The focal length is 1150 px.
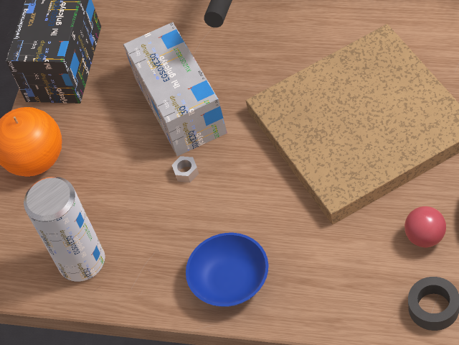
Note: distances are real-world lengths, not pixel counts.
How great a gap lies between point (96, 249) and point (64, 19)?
299 mm

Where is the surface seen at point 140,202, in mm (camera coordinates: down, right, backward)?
(34, -100, -1296)

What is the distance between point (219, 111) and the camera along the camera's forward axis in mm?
1295

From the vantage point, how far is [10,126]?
50.85 inches

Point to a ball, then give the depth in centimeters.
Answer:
[425, 226], 117.7 centimeters

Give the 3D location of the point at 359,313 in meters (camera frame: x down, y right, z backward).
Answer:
(0.143, 0.133, -1.179)

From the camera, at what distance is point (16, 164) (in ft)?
4.241

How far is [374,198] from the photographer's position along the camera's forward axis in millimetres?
1245

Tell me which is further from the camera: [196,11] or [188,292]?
[196,11]

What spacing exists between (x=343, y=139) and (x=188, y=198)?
0.606 feet

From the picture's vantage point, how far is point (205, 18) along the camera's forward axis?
1.252m

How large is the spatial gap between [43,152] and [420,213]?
16.72 inches

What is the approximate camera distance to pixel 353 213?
49.03 inches

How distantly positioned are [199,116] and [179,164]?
62mm

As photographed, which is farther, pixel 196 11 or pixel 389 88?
pixel 196 11

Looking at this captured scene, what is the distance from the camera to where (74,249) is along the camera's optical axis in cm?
119.4

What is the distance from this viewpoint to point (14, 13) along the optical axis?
109.76 inches

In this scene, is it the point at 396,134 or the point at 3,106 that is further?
the point at 3,106
